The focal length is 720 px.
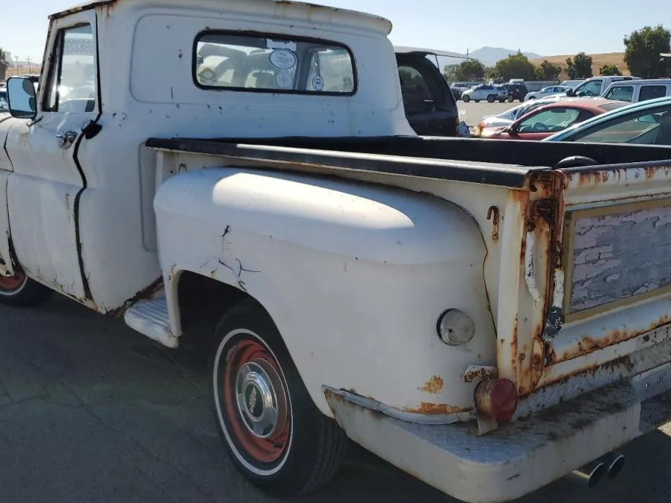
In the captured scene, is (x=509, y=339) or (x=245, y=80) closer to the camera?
(x=509, y=339)

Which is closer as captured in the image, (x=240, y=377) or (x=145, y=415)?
(x=240, y=377)

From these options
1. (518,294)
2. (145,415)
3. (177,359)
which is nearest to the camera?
(518,294)

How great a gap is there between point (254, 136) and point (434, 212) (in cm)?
223

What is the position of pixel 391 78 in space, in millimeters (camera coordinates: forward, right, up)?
(4991, 388, 1188)

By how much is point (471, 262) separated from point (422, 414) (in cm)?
50

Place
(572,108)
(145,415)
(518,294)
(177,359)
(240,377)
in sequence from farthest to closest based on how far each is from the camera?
1. (572,108)
2. (177,359)
3. (145,415)
4. (240,377)
5. (518,294)

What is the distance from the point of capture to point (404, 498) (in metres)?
3.08

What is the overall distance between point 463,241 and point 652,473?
5.95 feet

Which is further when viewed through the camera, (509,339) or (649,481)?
(649,481)

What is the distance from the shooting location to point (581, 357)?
95.6 inches

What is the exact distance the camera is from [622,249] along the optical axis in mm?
2462

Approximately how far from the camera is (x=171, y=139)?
3.71 meters

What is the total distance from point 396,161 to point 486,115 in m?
33.8

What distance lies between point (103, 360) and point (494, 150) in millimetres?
2786

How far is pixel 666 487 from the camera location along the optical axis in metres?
3.13

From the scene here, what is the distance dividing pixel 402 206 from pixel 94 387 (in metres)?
2.70

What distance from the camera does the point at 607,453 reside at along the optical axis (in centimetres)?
235

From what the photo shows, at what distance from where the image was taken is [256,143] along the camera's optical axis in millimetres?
4083

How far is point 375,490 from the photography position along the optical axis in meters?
3.14

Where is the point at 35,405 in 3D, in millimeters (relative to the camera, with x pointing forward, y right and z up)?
(4048, -1650, -849)

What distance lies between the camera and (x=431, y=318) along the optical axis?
2.20 metres

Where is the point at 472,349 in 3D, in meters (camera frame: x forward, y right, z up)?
(2.27, 0.43, -0.31)
